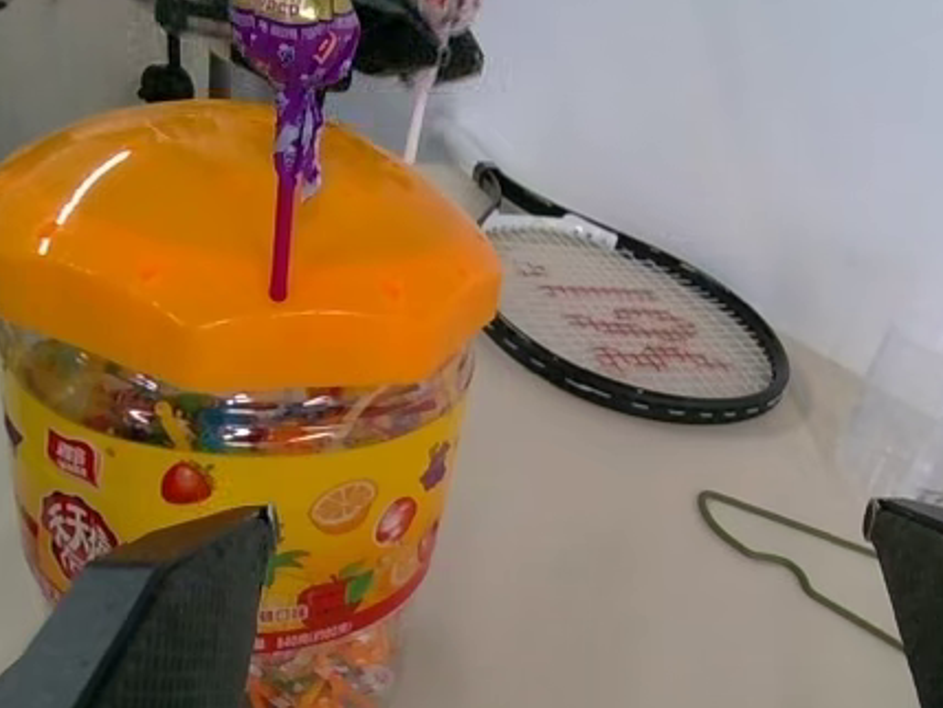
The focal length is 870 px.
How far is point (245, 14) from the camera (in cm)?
18.5
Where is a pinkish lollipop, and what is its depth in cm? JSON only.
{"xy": [289, 1], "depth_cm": 18.2}
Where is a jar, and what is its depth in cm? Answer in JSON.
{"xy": [170, 396], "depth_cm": 23.0}
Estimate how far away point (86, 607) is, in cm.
7.1
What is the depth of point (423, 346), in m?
0.245
